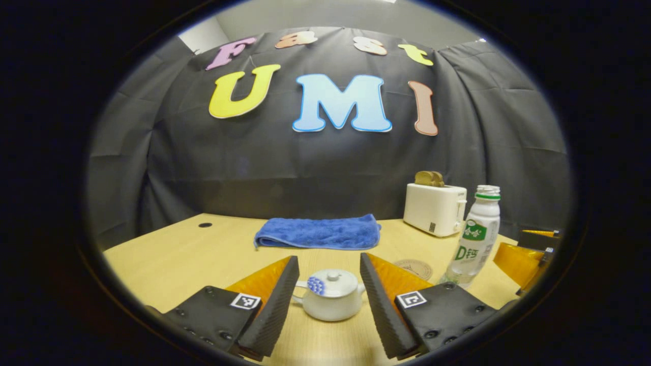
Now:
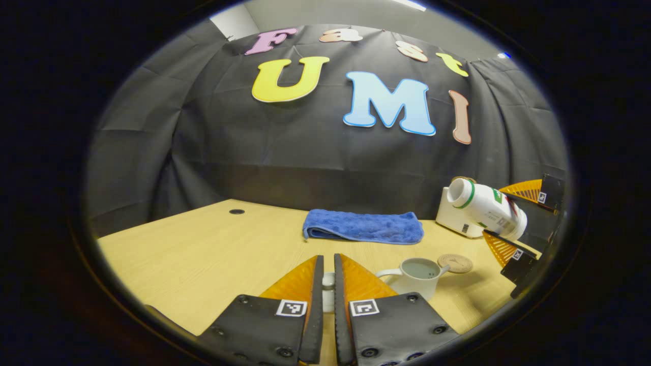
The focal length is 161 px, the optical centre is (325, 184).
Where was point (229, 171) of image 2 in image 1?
[197, 187]
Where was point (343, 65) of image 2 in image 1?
[295, 70]
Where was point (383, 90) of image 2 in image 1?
[334, 90]
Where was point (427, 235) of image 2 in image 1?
[387, 237]
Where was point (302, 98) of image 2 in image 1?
[254, 110]
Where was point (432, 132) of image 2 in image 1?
[388, 127]
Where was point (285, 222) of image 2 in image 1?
[245, 233]
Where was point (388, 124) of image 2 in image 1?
[338, 125]
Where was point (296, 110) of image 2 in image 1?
[250, 122]
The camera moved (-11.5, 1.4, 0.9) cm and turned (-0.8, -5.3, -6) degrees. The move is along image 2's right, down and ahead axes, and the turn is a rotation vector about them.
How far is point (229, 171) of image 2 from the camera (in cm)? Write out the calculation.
In image 1: (197, 187)
Lens distortion: too large to triangulate
Estimated depth ≈ 62.8 cm
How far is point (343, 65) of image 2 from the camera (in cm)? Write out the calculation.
In image 1: (295, 70)
Lens distortion: too large to triangulate
Estimated depth ≈ 57.9 cm
